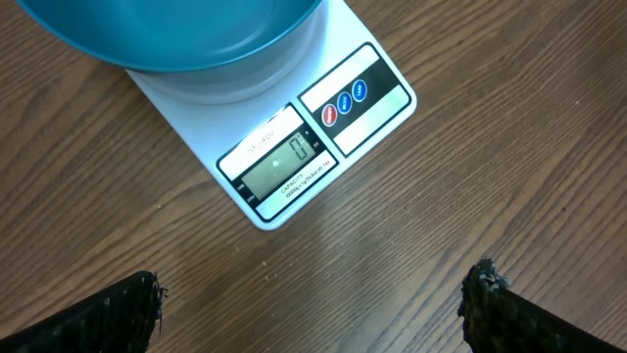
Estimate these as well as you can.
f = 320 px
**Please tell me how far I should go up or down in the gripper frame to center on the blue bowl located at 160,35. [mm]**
up by 64

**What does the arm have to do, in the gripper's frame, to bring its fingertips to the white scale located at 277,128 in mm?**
left by 25, up by 5, forward by 143

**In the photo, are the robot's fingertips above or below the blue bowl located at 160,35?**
below

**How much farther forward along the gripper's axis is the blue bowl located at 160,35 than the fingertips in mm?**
151

